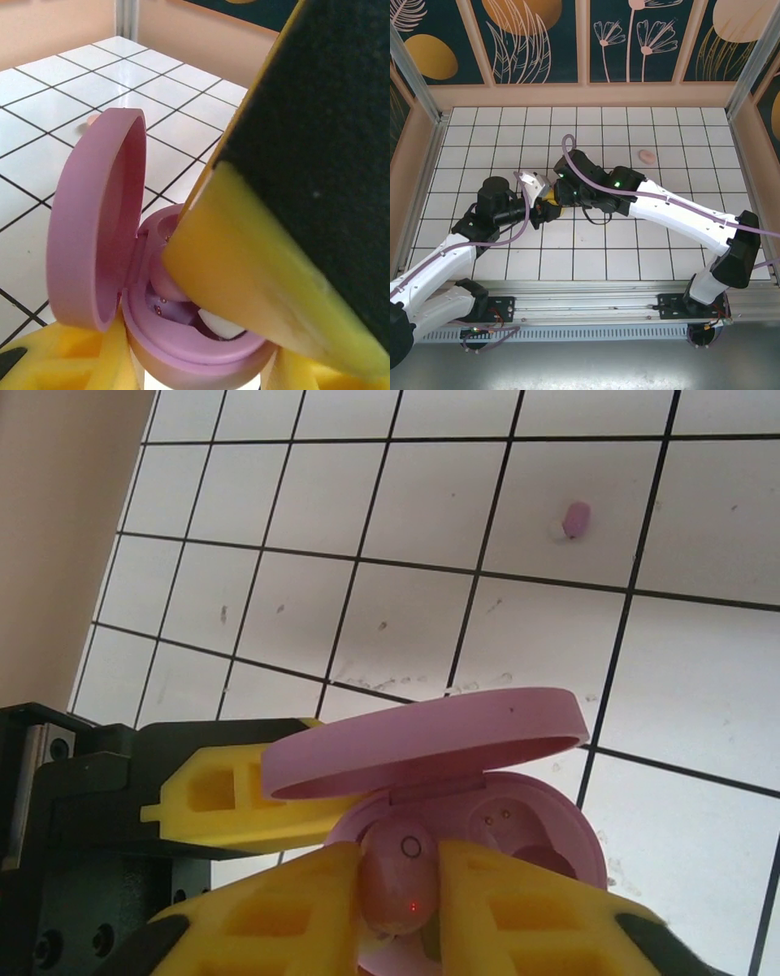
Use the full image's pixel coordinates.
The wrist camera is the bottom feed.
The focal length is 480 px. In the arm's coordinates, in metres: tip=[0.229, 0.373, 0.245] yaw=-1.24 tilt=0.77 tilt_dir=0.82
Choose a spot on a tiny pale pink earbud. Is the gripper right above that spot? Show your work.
Tiny pale pink earbud: pixel (575, 517)
Going straight down, the gripper lands at: (400, 866)
Gap right in the picture ≈ 0.030 m
Gap up in the picture ≈ 0.179 m
Picture right, in the arm's axes = (cos(yaw), sin(yaw)) = (cos(-1.24), sin(-1.24)) = (0.325, -0.946)
Picture up, in the arm's axes = (-sin(yaw), cos(yaw)) = (0.946, 0.325)
Move = gap right * picture right + gap up * picture up = 0.030 * (0.325, -0.946) + 0.179 * (0.946, 0.325) = (0.179, 0.030) m
Goal = tip + move = (0.229, 0.373) + (0.179, 0.030) = (0.408, 0.403) m
Distance to move = sqrt(0.179^2 + 0.030^2) = 0.181 m
Lined up (within 0.02 m)? 0.181 >= 0.02, so no
